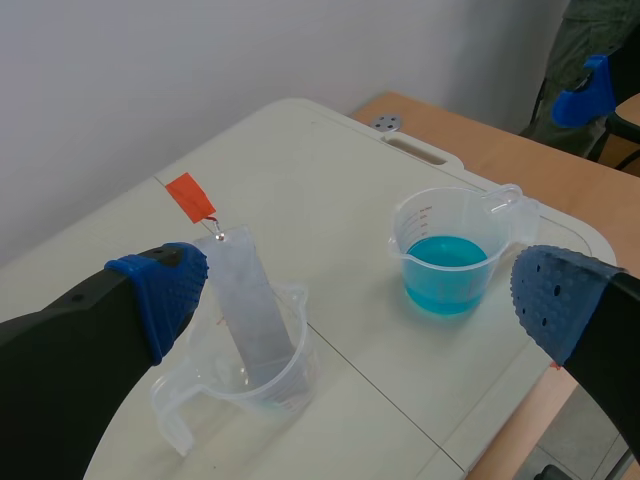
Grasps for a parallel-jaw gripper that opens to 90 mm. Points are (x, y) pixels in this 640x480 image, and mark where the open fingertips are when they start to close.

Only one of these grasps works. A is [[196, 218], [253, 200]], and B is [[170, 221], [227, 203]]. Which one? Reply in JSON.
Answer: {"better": "B", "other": "finger_hits_object"}

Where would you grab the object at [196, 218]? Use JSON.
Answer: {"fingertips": [[176, 231], [224, 203]]}

